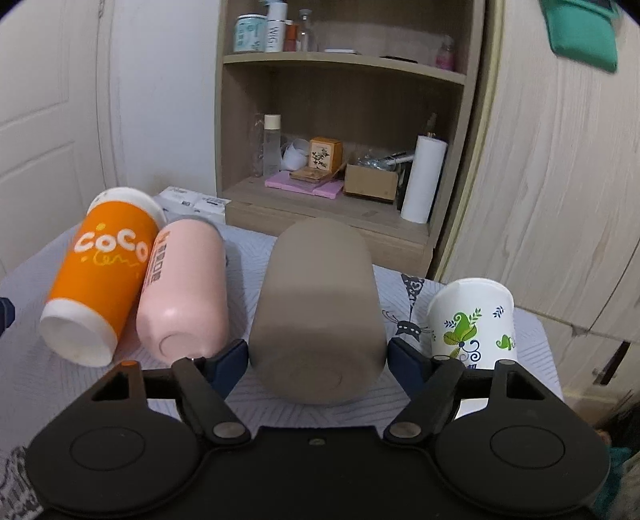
**Question:** how far away is the point at column 420, row 133 from the camera in this shot
**Answer:** 651 millimeters

**Question:** Please identify which of the point at column 165, row 184 and the point at column 451, row 242 is nearest the camera.
**Answer:** the point at column 451, row 242

**Question:** Give me the depth of the point at column 259, row 41.
**Answer:** 435 millimeters

